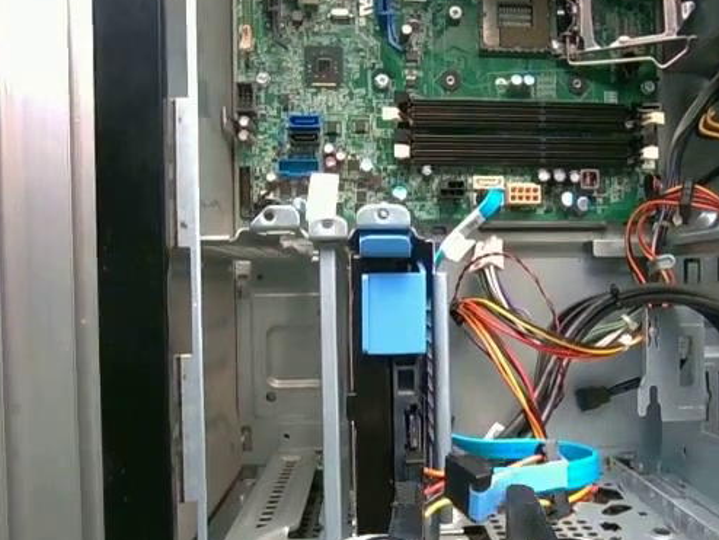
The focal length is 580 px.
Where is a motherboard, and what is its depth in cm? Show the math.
Position in the image: (402, 69)
Opposite edges: (236, 79), (655, 79)
Span in the image = 655 - 236 = 419 px
Physical span ≈ 24.0 cm
Depth = focal length * physical span / span in the image = 580 * 24.0 / 419 = 33.2 cm
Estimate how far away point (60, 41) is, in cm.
32.5
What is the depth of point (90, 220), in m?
0.33
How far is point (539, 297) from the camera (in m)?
0.35
